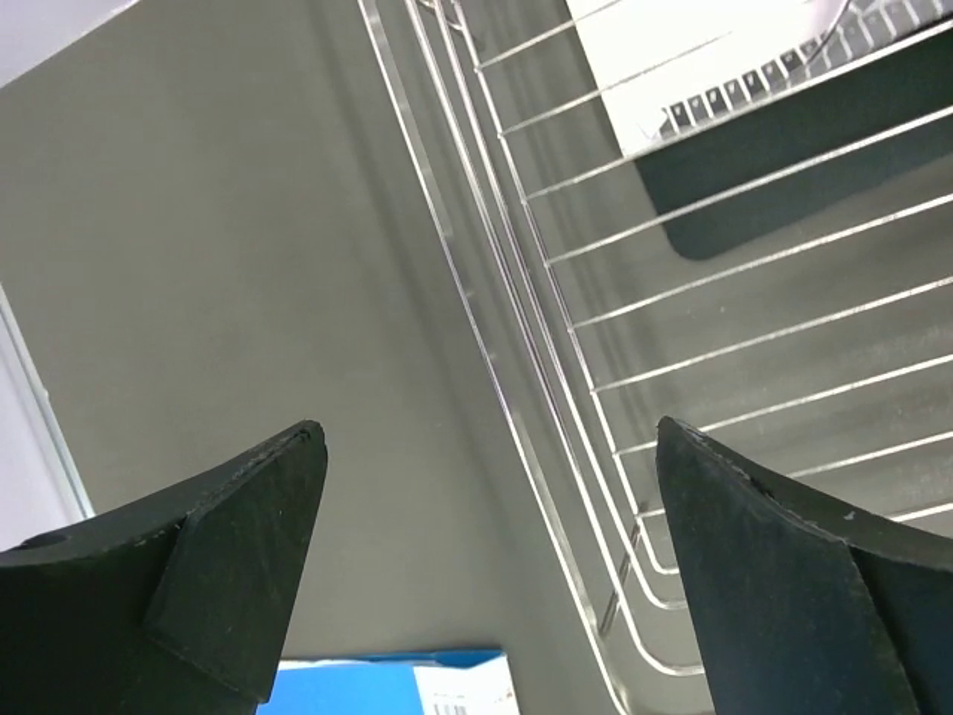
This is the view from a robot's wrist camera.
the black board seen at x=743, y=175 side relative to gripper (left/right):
right
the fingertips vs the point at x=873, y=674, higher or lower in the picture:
higher
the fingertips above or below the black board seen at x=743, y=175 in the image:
below
